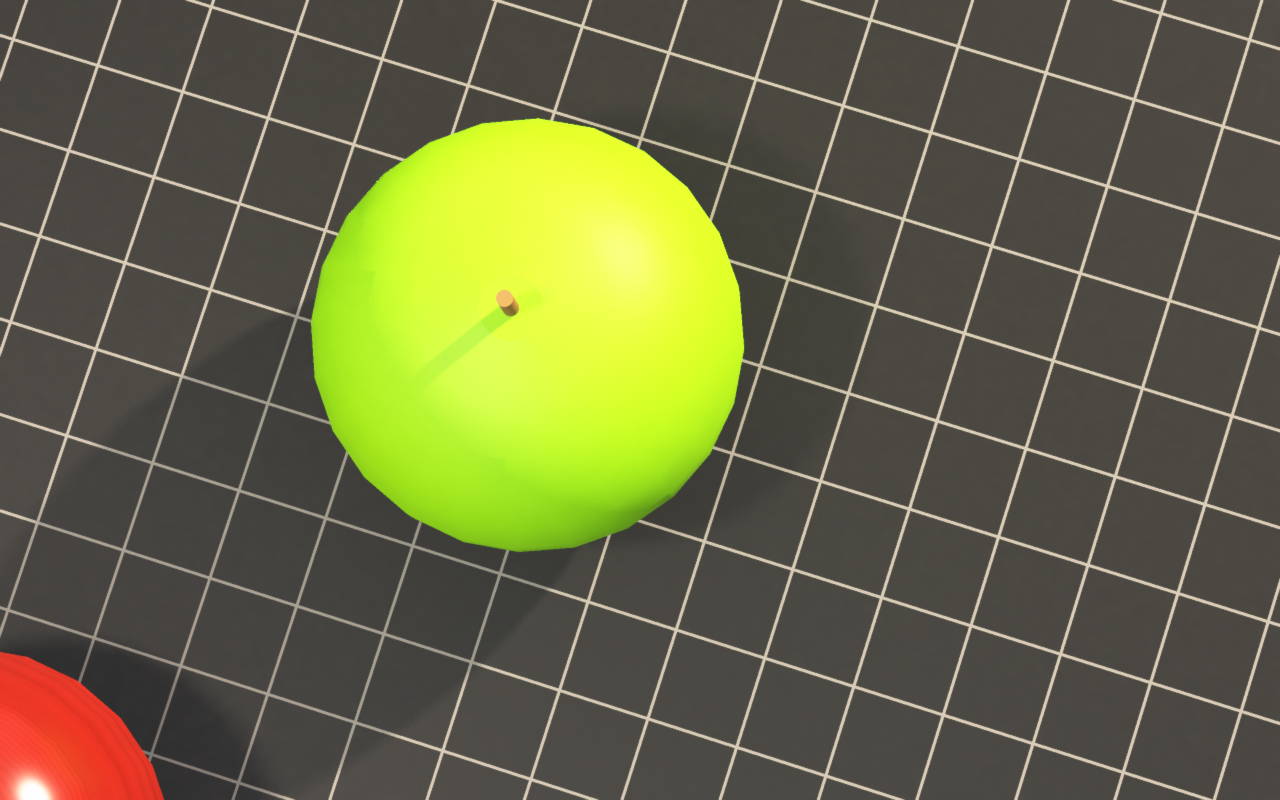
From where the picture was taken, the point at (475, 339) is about 51 cm away.
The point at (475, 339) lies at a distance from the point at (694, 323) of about 3 cm.
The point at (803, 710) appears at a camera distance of 56 cm.
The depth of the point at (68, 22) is 58 cm.
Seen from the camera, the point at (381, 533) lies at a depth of 56 cm.
